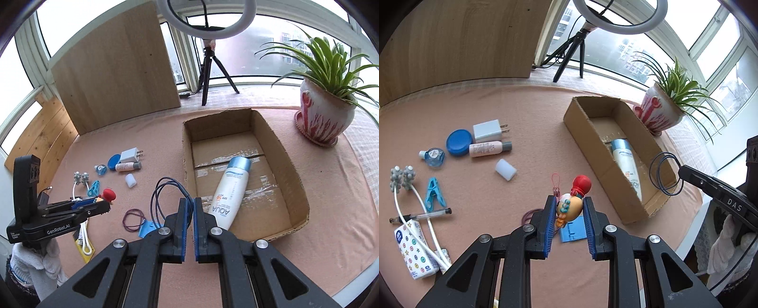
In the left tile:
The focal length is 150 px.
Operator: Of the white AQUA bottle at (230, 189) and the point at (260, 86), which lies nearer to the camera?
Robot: the white AQUA bottle at (230, 189)
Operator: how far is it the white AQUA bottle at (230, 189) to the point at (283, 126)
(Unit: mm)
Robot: 250 mm
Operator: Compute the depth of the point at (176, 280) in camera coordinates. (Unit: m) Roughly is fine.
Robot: 0.18 m
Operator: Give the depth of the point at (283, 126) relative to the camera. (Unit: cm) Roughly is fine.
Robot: 32 cm
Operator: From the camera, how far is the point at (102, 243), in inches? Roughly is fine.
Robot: 9 in
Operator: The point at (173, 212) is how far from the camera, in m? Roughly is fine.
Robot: 0.26 m
